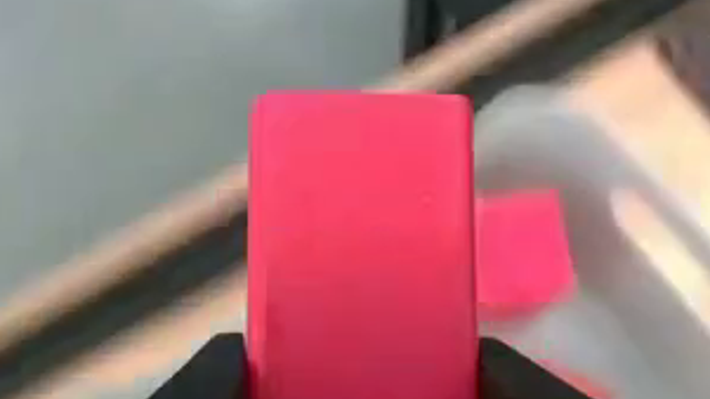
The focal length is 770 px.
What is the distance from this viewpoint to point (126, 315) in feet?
0.926

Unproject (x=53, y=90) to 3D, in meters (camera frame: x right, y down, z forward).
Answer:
(-0.501, -0.179, 1.234)

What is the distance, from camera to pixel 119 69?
1.244 m

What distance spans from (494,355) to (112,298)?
0.730 feet

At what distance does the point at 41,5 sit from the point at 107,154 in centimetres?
31.9

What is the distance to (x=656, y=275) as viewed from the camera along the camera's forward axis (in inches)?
9.60

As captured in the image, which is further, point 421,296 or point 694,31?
point 694,31

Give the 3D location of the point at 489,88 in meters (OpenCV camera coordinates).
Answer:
(0.053, -0.044, 0.318)

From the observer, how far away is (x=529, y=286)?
0.239m

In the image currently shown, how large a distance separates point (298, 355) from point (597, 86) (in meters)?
0.260

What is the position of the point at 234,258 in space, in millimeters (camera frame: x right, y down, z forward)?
(-46, 23, 287)

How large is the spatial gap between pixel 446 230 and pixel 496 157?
0.502 feet

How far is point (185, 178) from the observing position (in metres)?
1.171

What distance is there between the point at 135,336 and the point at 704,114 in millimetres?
241

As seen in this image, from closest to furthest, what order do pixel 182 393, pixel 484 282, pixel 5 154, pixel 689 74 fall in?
pixel 182 393
pixel 484 282
pixel 689 74
pixel 5 154

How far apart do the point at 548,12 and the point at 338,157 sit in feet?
0.806

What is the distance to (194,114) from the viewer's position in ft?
3.968

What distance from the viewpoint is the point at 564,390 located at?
87 mm

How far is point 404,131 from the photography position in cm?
10.5

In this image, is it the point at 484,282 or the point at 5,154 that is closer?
the point at 484,282

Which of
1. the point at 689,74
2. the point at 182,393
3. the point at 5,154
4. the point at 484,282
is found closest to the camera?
the point at 182,393

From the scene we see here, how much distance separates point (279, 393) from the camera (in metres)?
0.094

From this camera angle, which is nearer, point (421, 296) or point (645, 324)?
point (421, 296)
